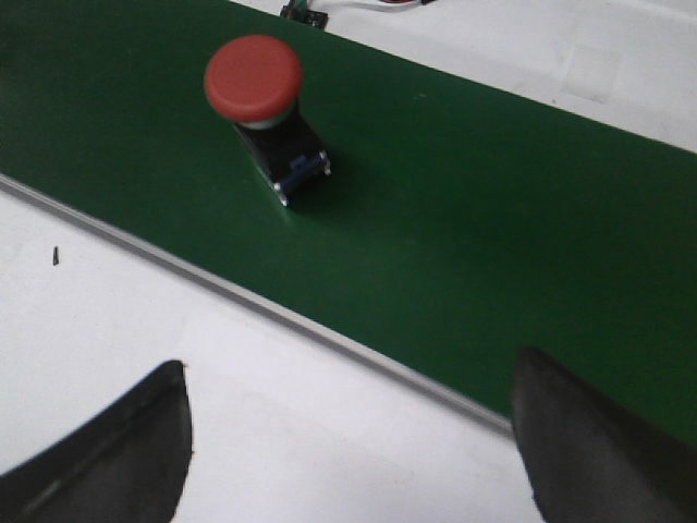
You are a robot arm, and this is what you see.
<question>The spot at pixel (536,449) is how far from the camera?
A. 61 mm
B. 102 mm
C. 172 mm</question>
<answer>B.</answer>
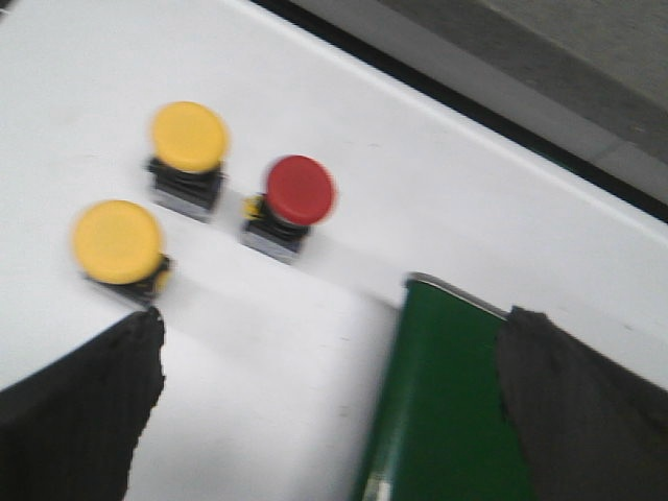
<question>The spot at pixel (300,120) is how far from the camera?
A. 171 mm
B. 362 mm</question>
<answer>B.</answer>
